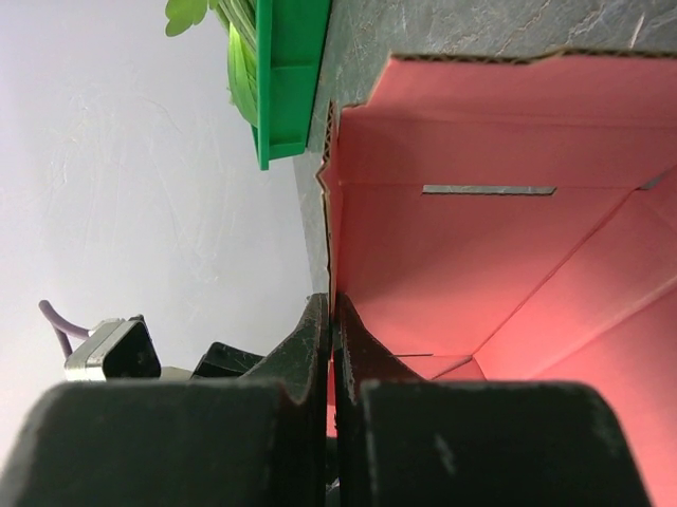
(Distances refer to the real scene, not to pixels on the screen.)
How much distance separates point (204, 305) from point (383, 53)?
566mm

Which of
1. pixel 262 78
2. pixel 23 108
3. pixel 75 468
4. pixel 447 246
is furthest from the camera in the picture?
pixel 23 108

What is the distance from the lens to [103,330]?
0.758 ft

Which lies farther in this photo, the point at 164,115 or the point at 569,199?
the point at 164,115

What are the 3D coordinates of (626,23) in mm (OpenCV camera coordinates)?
(76, -60, 107)

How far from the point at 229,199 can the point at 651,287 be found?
2.150ft

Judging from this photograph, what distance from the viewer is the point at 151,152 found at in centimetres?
66.6

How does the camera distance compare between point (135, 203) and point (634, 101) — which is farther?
point (135, 203)

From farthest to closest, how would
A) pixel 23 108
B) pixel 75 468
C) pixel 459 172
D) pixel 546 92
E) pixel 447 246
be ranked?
pixel 23 108 > pixel 447 246 > pixel 459 172 > pixel 546 92 > pixel 75 468

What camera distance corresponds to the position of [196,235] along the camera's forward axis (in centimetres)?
69.6

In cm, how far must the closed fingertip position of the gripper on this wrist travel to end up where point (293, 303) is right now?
60.4

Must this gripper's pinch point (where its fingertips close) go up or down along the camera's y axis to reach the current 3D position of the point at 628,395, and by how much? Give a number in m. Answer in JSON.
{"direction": "down", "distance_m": 0.024}

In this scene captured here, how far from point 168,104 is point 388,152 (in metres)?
0.66

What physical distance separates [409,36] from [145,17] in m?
0.59

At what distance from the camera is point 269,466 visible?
0.03 meters

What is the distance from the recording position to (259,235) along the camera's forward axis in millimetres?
717

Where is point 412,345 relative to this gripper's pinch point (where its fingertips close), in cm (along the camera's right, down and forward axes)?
(3.8, 2.5, 4.4)

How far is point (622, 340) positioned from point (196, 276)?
2.187 feet

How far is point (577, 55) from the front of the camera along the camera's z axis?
7.4 cm

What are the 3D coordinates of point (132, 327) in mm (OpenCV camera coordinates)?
(-116, 42, 234)

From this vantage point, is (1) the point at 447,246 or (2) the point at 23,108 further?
(2) the point at 23,108

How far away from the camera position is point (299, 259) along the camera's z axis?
73.5 cm

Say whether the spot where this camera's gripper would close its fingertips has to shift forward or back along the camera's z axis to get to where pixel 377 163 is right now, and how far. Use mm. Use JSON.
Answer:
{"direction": "back", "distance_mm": 43}

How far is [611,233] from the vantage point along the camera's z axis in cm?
12.1

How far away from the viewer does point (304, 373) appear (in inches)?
3.17

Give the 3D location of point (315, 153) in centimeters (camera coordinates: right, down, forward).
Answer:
(-2.5, -11.9, 48.8)

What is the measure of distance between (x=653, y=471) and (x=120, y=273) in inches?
28.13
